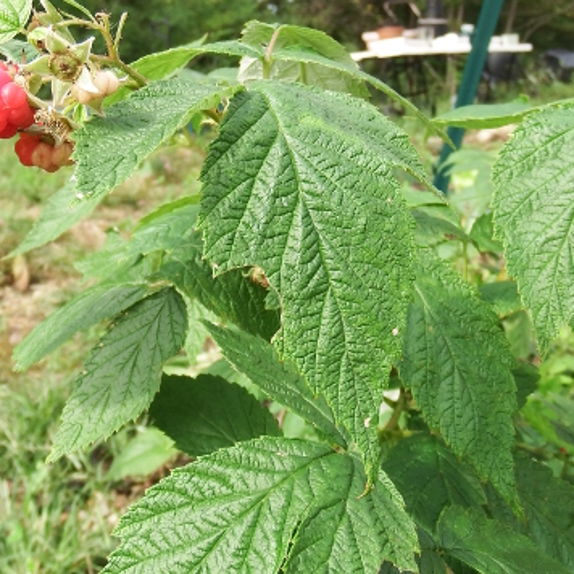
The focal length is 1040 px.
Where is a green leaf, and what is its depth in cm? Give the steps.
Location: (320, 232)
Endpoints: (274, 84), (374, 455)
Span in the image = √((374 - 274)² + (455 - 84)²) = 384 px
Real span ≈ 9.1 cm
Distance from the camera = focal length × real span / span in the image = 1040 × 9.1 / 384 = 24.6 cm
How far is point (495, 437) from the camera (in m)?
0.31
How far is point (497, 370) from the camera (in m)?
0.32
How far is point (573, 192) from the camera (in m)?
0.30
